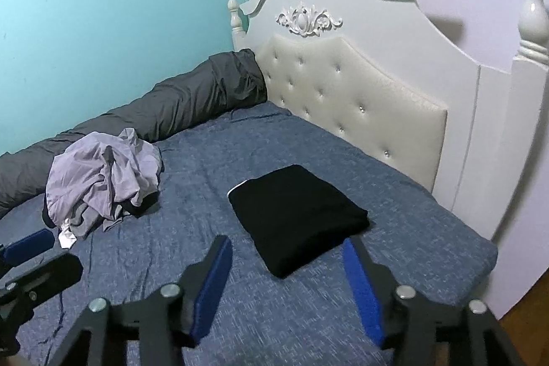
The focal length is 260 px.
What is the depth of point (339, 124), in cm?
77.4
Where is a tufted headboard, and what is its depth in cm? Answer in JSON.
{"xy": [342, 41], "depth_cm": 60.8}
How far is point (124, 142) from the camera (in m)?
0.888
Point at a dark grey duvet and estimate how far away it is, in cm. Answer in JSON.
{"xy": [287, 346], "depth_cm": 32.6}
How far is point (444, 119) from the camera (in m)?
0.446
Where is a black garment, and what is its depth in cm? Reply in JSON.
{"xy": [293, 214], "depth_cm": 50.6}
